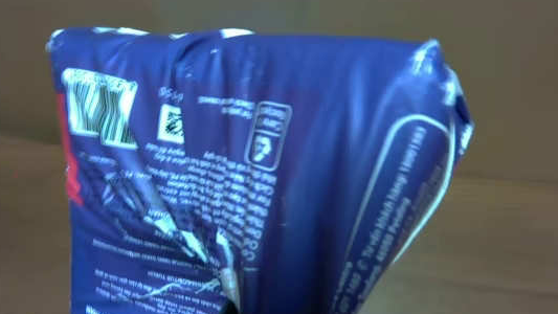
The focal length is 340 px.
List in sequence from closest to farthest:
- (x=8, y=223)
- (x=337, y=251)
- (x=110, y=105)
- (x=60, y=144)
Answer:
(x=337, y=251) → (x=110, y=105) → (x=8, y=223) → (x=60, y=144)

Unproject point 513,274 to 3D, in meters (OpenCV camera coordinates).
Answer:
(0.306, 0.154, 0.432)

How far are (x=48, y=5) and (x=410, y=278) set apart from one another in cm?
52.8

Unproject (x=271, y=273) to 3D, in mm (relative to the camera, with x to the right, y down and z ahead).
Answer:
(-2, 24, 70)

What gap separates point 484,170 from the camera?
515 millimetres

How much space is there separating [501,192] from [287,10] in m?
0.413

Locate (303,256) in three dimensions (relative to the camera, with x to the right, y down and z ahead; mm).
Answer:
(5, 20, 69)

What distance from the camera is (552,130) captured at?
1.427 ft

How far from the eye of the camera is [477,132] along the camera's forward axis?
1.483 feet

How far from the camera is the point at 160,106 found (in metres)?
0.083

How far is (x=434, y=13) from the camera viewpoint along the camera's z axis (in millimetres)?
325

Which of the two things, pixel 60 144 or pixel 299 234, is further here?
pixel 60 144

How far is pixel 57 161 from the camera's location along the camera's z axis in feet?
1.774

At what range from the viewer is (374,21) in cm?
34.0

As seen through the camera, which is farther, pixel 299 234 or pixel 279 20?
pixel 279 20

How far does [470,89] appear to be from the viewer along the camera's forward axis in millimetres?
397

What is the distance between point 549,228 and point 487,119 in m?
0.189

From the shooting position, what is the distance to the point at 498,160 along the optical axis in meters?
0.495

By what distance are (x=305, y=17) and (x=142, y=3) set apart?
0.547 ft

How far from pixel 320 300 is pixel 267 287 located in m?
0.012

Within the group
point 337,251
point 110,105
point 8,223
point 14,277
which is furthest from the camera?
point 8,223

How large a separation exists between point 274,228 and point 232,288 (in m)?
0.018
